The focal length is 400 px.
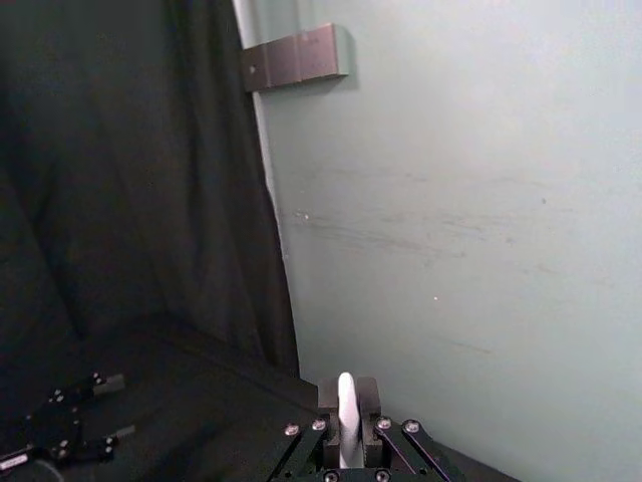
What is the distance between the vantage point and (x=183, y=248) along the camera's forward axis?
94.8 centimetres

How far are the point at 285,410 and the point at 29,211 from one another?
61.2 centimetres

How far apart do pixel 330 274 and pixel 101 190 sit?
0.535 meters

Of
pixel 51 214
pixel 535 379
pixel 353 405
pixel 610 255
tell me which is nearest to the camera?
pixel 353 405

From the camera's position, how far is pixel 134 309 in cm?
92.7

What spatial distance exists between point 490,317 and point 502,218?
0.193 m

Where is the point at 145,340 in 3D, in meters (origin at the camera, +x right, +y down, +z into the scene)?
(-0.367, 0.209, 0.827)

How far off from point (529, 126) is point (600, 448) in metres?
0.565

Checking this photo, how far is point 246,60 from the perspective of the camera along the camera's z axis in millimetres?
863

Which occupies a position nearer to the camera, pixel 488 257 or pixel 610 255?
pixel 610 255

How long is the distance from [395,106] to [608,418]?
2.113 ft

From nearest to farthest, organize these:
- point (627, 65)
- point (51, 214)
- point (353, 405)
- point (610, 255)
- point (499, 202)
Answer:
point (353, 405)
point (627, 65)
point (610, 255)
point (499, 202)
point (51, 214)

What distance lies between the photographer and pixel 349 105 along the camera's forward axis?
0.779 m

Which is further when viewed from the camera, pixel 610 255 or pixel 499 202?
pixel 499 202

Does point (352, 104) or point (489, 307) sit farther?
point (352, 104)

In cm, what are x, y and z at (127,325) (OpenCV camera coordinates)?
(-44.1, 19.3, 89.9)

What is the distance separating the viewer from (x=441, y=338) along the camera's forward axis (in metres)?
0.813

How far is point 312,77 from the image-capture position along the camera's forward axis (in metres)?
0.766

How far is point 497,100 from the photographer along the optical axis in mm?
611

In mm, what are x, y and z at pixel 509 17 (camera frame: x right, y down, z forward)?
(273, -324, 566)

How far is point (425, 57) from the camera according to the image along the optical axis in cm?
65.7

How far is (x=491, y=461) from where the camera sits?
2.725 ft

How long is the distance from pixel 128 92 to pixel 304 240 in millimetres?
497
